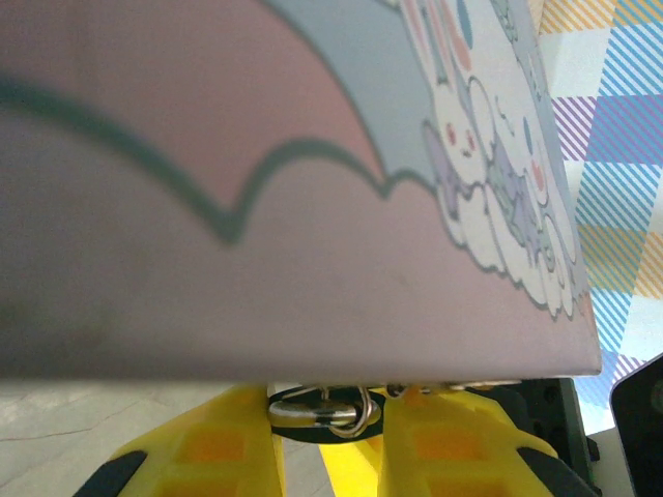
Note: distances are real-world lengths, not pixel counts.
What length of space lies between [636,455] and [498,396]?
4.1cm

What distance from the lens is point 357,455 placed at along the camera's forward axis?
122 mm

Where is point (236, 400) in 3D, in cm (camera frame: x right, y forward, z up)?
(-1.7, 7.8, -2.9)

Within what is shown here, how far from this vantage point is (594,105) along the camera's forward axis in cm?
55.7

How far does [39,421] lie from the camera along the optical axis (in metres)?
0.118

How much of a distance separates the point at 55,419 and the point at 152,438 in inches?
3.13

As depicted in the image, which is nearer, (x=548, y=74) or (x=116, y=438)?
(x=116, y=438)

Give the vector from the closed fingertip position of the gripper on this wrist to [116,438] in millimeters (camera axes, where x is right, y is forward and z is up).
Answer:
(-73, 46, -30)

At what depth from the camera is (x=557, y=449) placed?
0.480 feet

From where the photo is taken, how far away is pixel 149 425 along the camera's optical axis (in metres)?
0.149

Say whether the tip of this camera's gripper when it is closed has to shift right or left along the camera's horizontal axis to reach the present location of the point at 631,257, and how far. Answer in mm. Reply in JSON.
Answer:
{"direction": "right", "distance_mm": 417}

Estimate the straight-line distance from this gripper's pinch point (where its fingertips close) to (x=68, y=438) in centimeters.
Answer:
9.1

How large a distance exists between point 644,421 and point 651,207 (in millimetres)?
539

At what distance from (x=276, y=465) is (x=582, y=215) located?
0.646m

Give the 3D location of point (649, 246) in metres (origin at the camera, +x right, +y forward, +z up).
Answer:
(0.433, 0.538, 0.004)

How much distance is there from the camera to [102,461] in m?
0.136

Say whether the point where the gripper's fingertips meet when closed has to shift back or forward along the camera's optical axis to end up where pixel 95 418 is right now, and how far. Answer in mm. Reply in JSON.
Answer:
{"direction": "forward", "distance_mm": 39}

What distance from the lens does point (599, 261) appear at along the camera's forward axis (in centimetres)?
57.2

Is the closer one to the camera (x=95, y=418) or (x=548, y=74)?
(x=95, y=418)

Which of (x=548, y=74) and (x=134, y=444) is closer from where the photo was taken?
(x=134, y=444)

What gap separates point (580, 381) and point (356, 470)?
62.0cm

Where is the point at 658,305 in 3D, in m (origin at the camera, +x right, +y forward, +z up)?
(0.446, 0.539, -0.075)

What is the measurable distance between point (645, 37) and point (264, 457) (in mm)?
693

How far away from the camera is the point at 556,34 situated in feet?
1.884

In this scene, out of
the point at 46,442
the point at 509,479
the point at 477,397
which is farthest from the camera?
the point at 477,397

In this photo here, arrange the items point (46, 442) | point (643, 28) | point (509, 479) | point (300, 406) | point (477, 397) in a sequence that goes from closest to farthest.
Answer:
point (509, 479)
point (300, 406)
point (46, 442)
point (477, 397)
point (643, 28)

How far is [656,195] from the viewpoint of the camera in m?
0.529
